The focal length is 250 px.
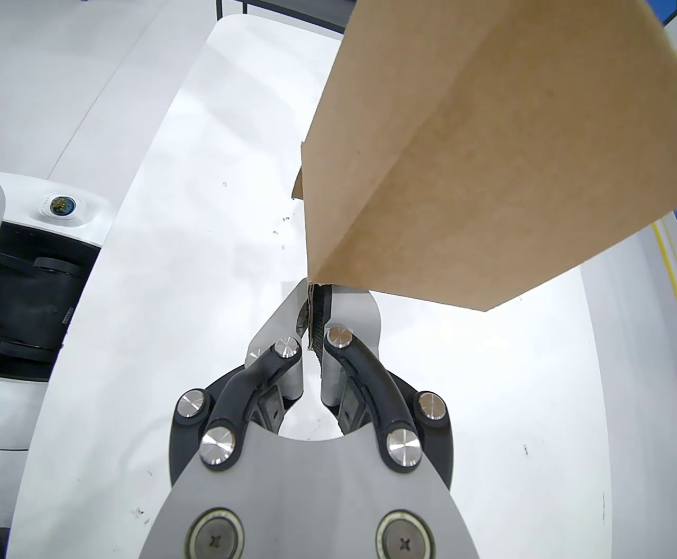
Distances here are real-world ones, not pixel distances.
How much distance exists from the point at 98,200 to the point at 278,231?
21.82 inches

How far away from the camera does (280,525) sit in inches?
1.89

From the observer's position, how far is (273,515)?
0.162 feet

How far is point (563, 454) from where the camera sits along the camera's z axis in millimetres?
257

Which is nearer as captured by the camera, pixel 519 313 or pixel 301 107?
pixel 519 313

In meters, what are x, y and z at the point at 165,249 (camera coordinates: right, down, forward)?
(-0.151, -0.027, 0.244)

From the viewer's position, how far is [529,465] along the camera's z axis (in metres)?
0.25

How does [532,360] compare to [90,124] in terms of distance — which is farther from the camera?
[90,124]

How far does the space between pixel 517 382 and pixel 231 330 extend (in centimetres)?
31.6

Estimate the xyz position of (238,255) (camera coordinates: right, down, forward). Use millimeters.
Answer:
(-85, -21, 257)

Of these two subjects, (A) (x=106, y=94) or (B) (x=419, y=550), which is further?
(A) (x=106, y=94)

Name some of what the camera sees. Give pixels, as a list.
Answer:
- carton (465, 158)

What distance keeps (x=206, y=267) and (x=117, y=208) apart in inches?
20.81

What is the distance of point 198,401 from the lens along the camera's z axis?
0.234ft

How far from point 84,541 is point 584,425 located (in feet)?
1.64

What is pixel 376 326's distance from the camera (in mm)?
97

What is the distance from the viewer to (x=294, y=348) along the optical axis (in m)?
0.09

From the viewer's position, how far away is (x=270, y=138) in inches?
12.19
